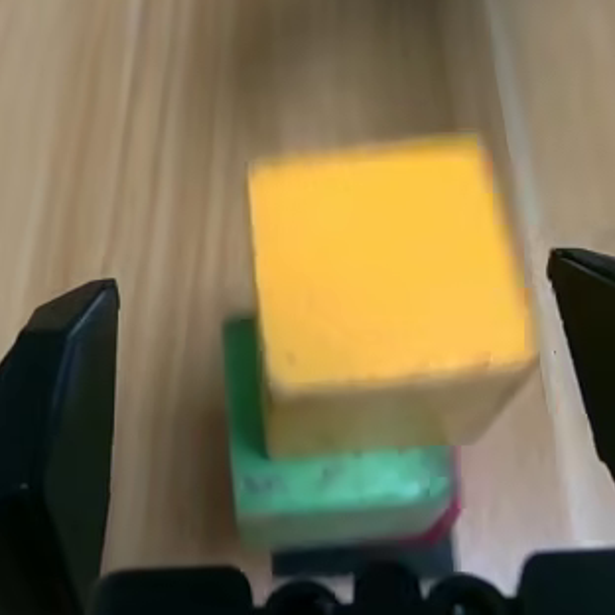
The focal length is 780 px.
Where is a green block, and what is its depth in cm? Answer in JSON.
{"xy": [383, 493], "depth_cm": 15.0}
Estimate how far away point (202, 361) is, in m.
0.239
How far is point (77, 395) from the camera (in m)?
0.099
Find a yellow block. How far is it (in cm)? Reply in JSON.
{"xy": [391, 290], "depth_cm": 12.5}
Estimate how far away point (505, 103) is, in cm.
27.7
